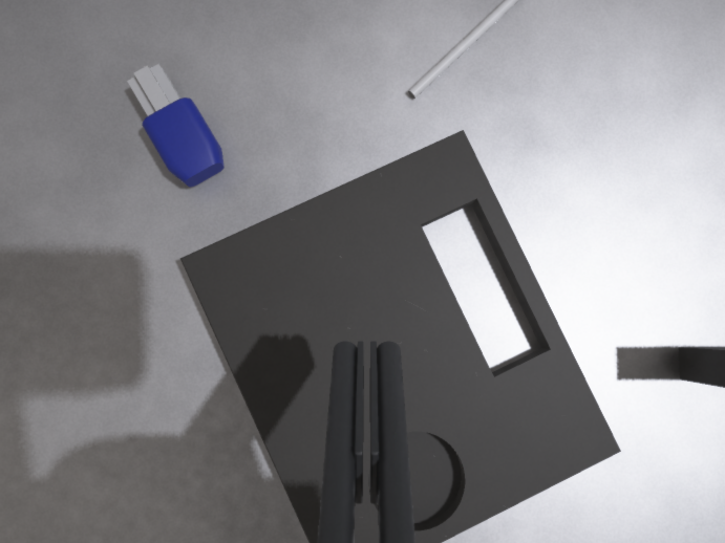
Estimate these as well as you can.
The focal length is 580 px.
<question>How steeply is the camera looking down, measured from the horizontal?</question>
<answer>85 deg</answer>
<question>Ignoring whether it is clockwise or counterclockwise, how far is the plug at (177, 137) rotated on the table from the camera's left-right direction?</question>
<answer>59 deg</answer>
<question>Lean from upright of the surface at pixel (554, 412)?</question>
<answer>90 deg</answer>
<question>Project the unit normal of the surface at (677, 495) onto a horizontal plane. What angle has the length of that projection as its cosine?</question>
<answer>90 deg</answer>
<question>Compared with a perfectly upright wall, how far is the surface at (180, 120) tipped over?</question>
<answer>90 deg</answer>
